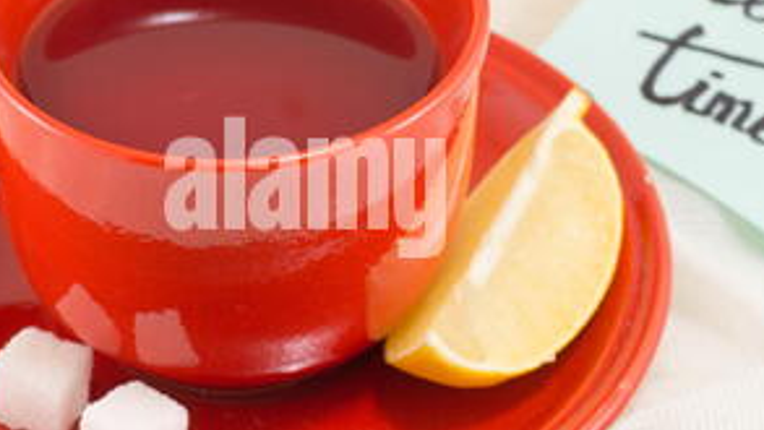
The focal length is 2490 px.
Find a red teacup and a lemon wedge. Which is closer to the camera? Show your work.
Red teacup: at (129, 188), depth ≈ 39.4 cm
Lemon wedge: at (520, 261), depth ≈ 44.7 cm
Comparison: 39.4 < 44.7
Closer: red teacup
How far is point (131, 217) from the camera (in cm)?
39.8
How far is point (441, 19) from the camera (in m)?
0.433
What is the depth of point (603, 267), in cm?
44.3
